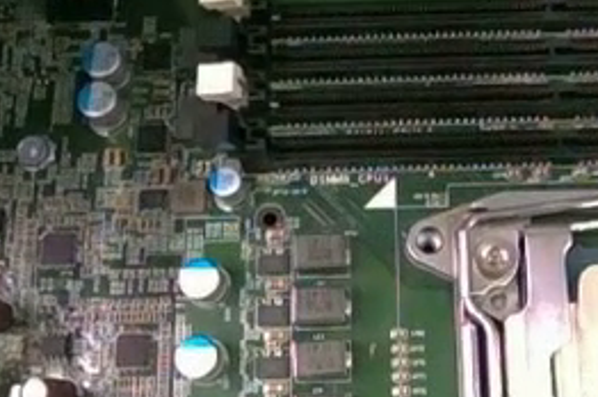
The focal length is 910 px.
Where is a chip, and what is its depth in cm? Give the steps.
Pixel: (316, 304)
Endpoints: (293, 305), (350, 305)
Size in the image = 350 - 293 = 57 px
Real size ~ 1.1 cm
Depth = focal length * real size / size in the image = 910 * 1.1 / 57 = 17.6 cm
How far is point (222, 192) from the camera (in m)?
0.18
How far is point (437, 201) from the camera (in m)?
0.19
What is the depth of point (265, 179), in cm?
18.7
